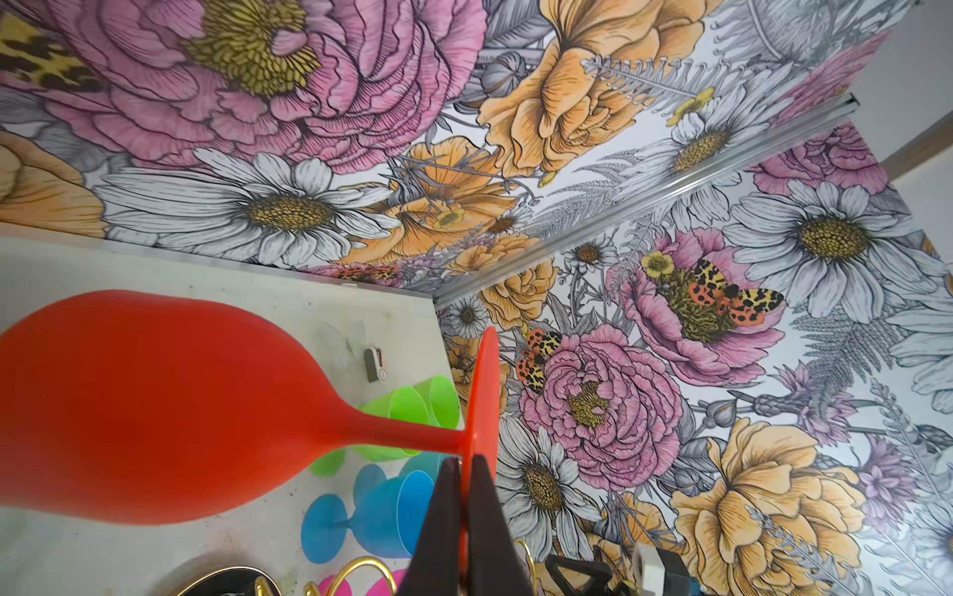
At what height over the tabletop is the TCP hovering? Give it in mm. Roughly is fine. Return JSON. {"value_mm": 407}
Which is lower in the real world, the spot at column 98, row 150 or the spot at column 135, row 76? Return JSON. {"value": "spot at column 98, row 150"}
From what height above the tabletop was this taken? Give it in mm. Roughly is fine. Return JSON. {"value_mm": 464}
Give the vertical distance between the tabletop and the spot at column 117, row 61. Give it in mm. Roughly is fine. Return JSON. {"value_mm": 218}
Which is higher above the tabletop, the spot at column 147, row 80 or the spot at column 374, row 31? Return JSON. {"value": "spot at column 374, row 31"}
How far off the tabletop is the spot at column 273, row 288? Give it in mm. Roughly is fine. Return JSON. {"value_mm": 0}
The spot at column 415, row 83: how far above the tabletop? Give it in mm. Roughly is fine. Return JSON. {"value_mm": 362}
